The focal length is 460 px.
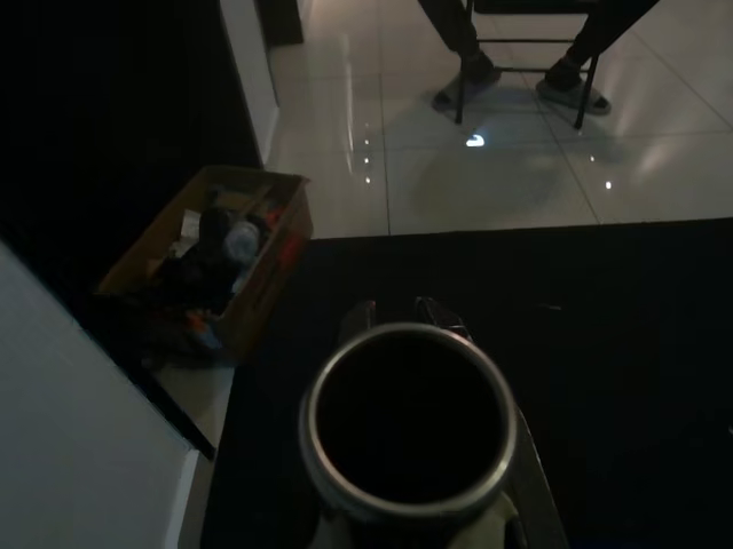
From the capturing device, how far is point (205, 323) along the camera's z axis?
0.67 meters

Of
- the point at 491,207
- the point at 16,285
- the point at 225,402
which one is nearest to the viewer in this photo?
the point at 16,285

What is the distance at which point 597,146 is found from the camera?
1.09 m

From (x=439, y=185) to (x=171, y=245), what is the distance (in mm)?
581

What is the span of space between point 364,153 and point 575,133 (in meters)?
0.52

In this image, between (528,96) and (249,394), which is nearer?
(249,394)

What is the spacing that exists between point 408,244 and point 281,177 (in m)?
0.28

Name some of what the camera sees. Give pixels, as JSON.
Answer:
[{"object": "silvery tube", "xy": [407, 416]}]

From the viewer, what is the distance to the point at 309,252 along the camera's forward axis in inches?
35.87

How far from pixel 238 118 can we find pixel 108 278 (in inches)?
15.89

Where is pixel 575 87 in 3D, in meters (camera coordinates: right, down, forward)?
(0.545, -0.499, 1.190)

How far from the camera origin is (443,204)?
3.301 feet

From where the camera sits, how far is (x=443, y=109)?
1.22 meters

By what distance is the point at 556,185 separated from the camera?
1.02m

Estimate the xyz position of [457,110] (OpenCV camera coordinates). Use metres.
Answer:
(0.232, -0.431, 1.176)

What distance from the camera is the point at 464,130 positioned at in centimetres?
116.0

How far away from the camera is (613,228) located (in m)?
0.93

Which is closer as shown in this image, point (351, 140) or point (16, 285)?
point (16, 285)
